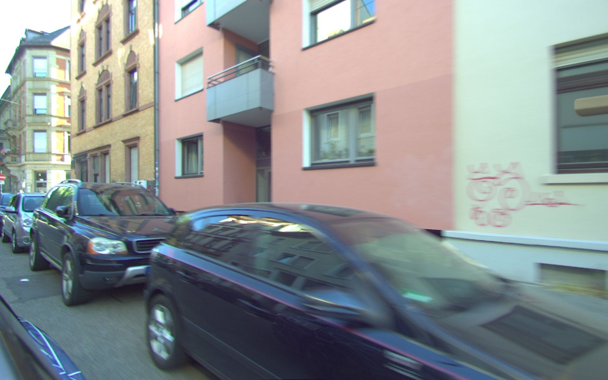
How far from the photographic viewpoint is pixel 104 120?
16.2 meters

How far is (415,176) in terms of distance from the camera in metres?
5.62

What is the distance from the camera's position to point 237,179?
32.0 feet

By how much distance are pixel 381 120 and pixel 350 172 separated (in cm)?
118

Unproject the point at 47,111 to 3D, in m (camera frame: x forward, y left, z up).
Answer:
(30.16, 24.05, 7.20)

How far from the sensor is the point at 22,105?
3201 cm

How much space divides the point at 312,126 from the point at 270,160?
2.74m

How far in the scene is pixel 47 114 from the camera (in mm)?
30120

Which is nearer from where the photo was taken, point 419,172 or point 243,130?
point 419,172

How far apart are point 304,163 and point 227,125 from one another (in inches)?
134

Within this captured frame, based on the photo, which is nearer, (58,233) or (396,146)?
(58,233)

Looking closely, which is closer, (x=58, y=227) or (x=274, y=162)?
(x=58, y=227)

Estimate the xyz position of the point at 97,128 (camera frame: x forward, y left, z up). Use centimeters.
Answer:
(1690, 1081, 312)

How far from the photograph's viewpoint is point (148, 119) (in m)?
13.0

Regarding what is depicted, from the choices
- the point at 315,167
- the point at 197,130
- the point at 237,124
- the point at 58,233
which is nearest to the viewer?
the point at 58,233

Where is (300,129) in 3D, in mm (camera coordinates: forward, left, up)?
(7368, -31, 1348)

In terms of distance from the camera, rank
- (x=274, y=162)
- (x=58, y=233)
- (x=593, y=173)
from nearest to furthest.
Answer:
(x=593, y=173) → (x=58, y=233) → (x=274, y=162)

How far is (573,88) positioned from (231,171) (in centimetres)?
787

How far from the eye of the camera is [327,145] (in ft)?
25.3

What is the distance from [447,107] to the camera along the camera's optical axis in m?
5.23

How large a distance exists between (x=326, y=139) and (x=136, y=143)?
9.81 metres

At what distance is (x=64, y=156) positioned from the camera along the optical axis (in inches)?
1211

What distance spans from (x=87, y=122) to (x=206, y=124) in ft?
40.4
